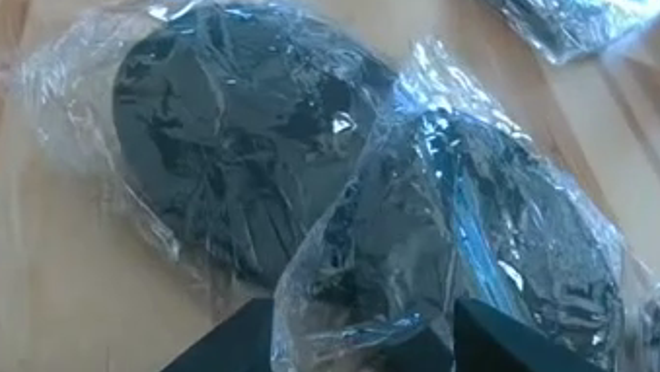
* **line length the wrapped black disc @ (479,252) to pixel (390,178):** 2.3cm
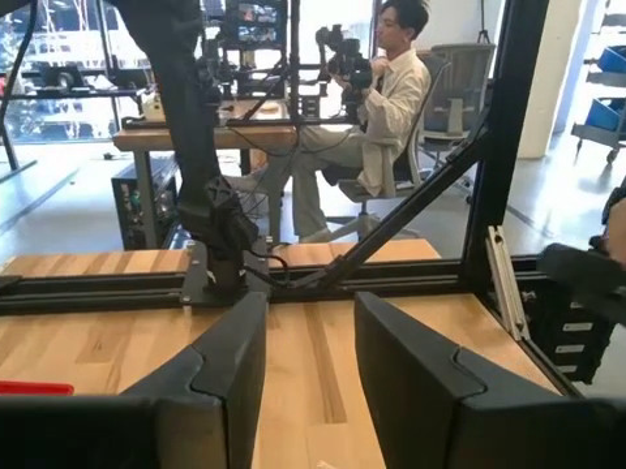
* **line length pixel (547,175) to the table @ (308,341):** 387.1cm
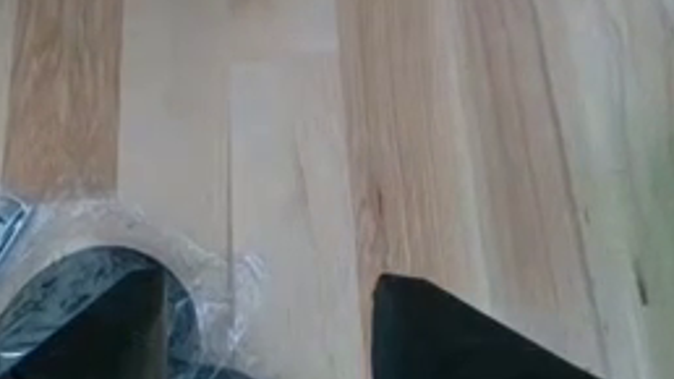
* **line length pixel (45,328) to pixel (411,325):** 22.5cm
